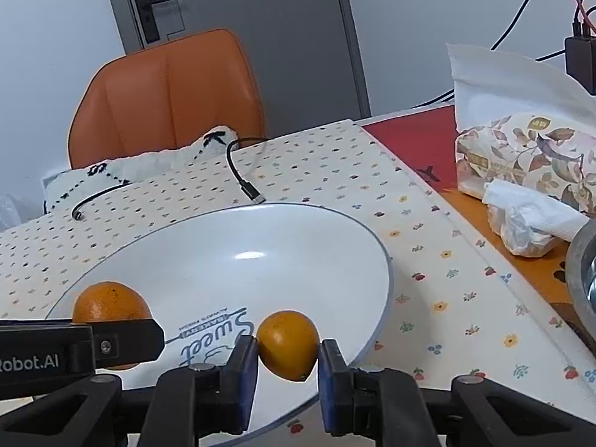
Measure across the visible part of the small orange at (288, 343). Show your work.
True span: about 2.2 cm
Endpoints: (288, 310), (288, 380)
Apparent span = 380 - 310 = 70 px
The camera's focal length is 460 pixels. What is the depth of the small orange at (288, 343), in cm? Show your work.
Depth = focal length * true span / apparent span = 460 * 2.2 / 70 = 14.5 cm
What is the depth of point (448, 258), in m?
0.28
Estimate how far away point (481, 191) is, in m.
0.34
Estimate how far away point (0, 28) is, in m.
1.38
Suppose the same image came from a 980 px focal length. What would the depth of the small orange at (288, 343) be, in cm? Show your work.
Depth = focal length * true span / apparent span = 980 * 2.2 / 70 = 30.8 cm
